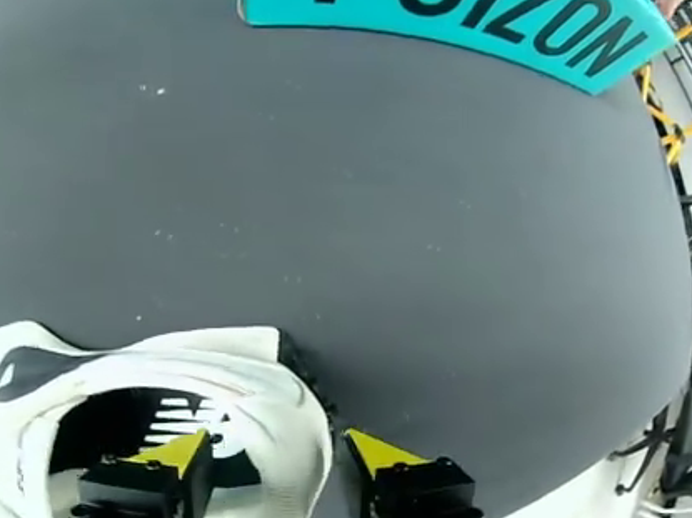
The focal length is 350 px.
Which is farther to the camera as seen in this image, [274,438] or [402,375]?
[402,375]

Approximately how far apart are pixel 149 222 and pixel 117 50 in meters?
0.152

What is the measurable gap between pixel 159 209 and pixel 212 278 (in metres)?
0.055

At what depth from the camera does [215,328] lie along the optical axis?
7.27 inches

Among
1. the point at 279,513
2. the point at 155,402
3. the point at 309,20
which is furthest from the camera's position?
the point at 309,20

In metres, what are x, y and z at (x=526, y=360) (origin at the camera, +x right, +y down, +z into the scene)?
(0.140, 0.070, 0.236)

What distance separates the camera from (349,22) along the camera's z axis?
0.231 m

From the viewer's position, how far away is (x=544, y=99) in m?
0.287

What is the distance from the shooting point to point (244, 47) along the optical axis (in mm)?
216

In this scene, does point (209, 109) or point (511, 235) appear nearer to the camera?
point (209, 109)

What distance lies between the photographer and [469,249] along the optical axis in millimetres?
233

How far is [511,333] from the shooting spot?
9.22 inches

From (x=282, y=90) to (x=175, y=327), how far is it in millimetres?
167

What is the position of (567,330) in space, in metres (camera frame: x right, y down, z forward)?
(0.191, 0.051, 0.252)

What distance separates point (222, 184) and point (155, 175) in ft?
0.140

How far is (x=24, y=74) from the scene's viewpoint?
171mm

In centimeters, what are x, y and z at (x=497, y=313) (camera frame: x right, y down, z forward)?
(10.9, 3.5, 23.3)

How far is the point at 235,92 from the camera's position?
209 millimetres

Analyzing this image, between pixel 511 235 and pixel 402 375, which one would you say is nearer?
pixel 402 375

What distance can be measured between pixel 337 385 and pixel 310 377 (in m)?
0.017

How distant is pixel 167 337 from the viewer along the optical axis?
17.0 centimetres

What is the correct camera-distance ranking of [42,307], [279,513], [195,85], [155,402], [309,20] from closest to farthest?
[279,513]
[155,402]
[42,307]
[195,85]
[309,20]

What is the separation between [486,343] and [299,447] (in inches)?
6.72
